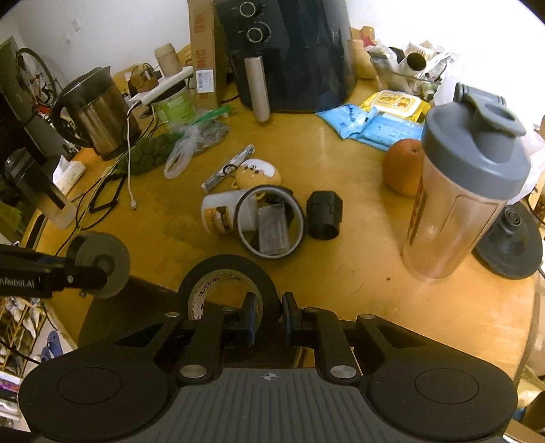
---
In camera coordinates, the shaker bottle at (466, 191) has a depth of 12.8 centimetres.
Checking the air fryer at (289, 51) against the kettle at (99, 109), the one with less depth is the air fryer.
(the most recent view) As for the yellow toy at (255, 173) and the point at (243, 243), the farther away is the yellow toy at (255, 173).
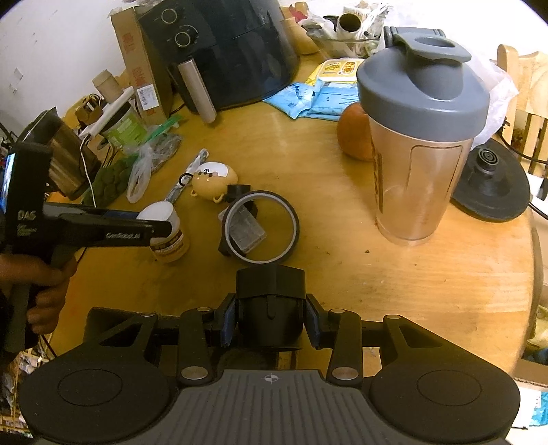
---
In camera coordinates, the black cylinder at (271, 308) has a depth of 11.3 centimetres.
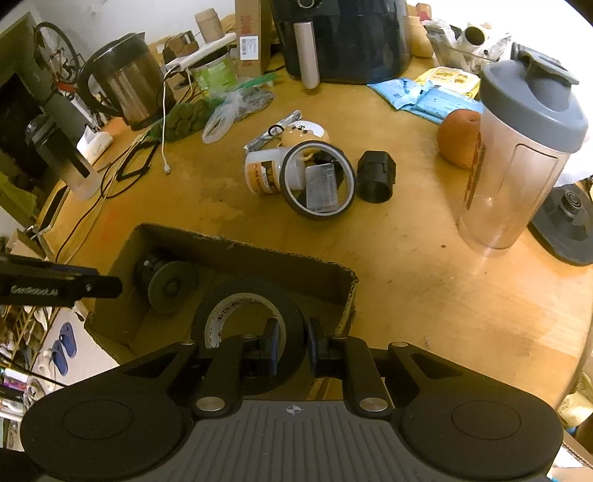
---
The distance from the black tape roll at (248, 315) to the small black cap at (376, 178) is 19.0 centimetres.
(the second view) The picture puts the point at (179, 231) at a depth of 30.8 centimetres.
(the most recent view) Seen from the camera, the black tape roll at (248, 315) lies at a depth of 24.9 centimetres.
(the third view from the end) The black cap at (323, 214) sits 28.7 centimetres from the camera.
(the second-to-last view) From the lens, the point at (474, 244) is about 21.7 centimetres away.
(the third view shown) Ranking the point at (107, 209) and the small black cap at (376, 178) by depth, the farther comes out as the point at (107, 209).
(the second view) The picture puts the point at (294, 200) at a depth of 32.1 centimetres.
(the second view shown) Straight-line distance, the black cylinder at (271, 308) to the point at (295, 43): 63.5 centimetres.
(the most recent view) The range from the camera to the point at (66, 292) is 13.8 centimetres.
